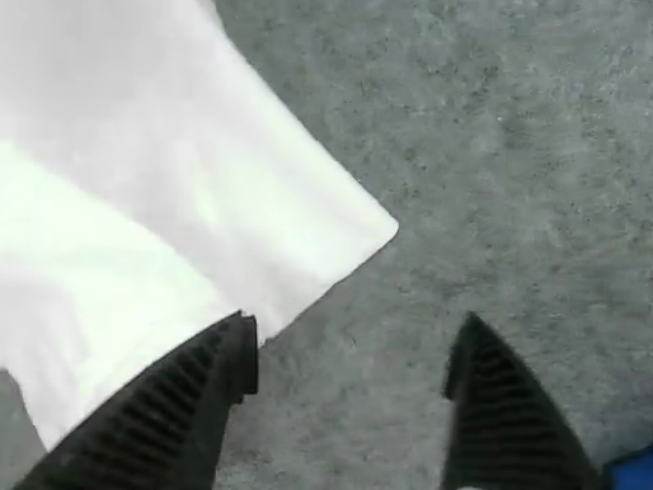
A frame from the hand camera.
The distance from the camera to pixel <559, 290> comes out to 0.222 metres.
The z-distance from the camera to pixel <351, 109> is 0.196 metres.
From the viewpoint of this photo, pixel <341, 225> is 0.207 metres away.
The distance of pixel <65, 469> from pixel <559, 290> is about 0.189 metres.
The camera is separated from pixel <0, 183> by 0.193 metres.
As for pixel <65, 469> and pixel <571, 347>, the farther away is pixel <571, 347>.
The direct distance between pixel <351, 109> and pixel <571, 347> works out to 0.126 metres.
